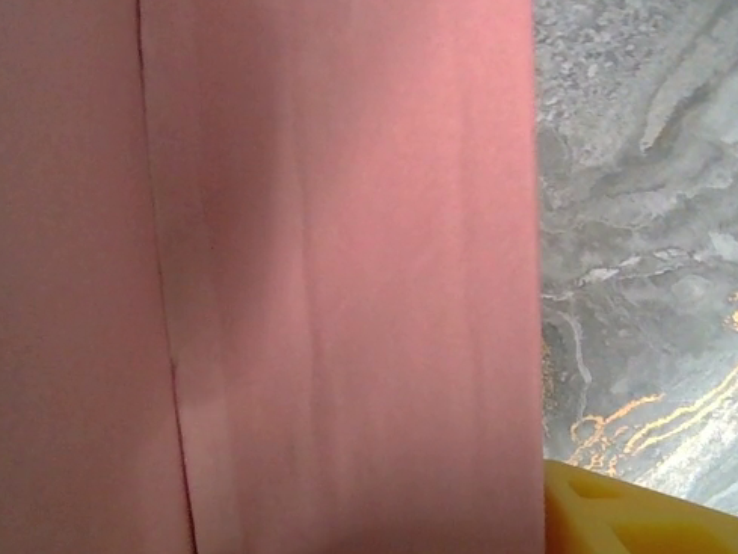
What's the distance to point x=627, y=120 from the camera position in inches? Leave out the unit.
6.0
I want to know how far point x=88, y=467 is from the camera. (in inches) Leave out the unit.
1.9
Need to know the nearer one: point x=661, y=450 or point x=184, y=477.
point x=184, y=477
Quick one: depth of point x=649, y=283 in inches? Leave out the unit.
6.2
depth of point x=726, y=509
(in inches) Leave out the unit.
6.4
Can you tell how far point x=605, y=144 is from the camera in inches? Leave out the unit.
6.0
